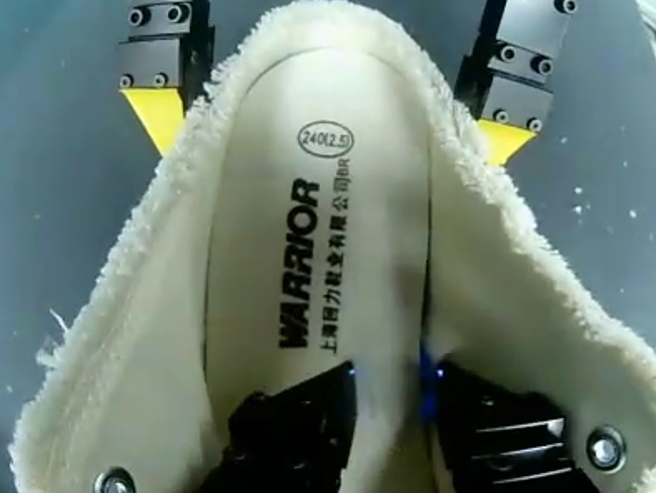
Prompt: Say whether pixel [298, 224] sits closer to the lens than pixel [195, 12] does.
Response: No

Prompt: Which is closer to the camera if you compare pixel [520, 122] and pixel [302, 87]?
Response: Pixel [520, 122]

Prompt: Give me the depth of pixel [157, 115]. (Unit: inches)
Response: Roughly 3.2 in

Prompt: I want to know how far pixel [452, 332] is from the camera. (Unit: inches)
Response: Roughly 3.8 in

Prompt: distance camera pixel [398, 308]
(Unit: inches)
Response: Roughly 4.1 in

